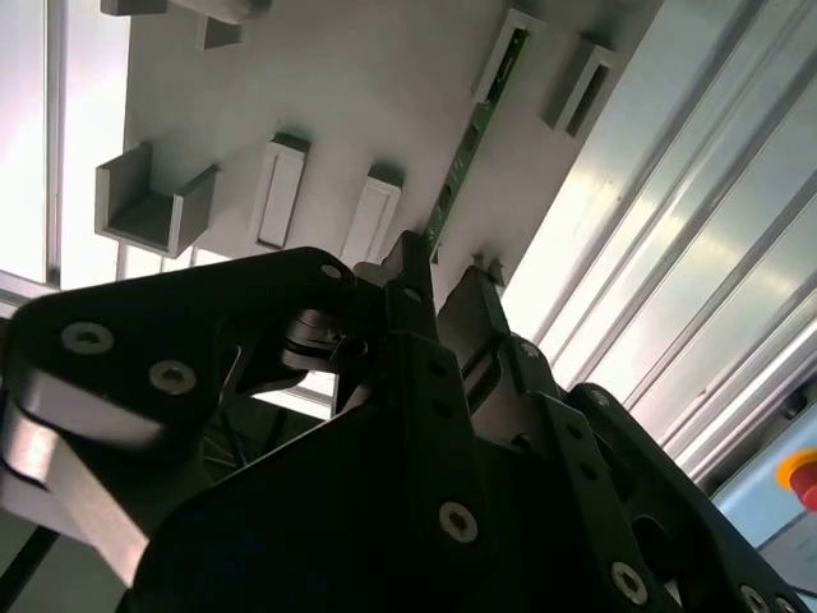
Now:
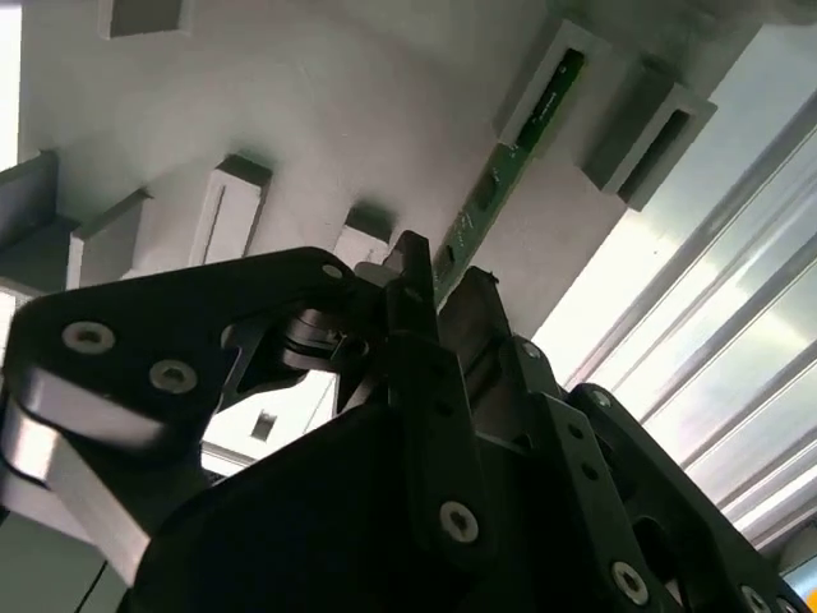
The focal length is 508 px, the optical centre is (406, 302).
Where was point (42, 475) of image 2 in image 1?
on the gripper
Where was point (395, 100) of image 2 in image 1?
[397, 79]
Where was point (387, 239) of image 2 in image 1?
[400, 186]
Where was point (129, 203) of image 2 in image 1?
[204, 177]
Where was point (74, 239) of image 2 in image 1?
[177, 198]
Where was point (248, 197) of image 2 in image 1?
[295, 162]
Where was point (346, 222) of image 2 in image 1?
[368, 175]
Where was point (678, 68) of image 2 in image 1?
[607, 36]
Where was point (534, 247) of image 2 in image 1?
[513, 184]
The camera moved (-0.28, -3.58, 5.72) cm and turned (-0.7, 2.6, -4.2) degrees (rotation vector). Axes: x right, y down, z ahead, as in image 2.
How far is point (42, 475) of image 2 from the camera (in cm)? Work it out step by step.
Match in image 1: it moves with the camera, so can't triangulate
Depth ≈ 7.2 cm
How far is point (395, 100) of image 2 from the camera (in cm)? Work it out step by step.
Match in image 1: (397, 79)
Lens distortion: small
Without the rotation = (397, 79) rotated by (0.7, -2.6, 4.2) degrees = (391, 70)
Disparity in y = 70 − 100 = -30 px
Pixels from centre = 70 − 302 = -232 px
Depth = (focal length × move down − pixels from centre × move ahead) ÷ disparity = (508 × (-3.58) − (-232) × 5.72) ÷ (-30) = (-1818.64 − (-1327.04)) ÷ (-30) = -491.6 ÷ (-30) = 16.4 cm
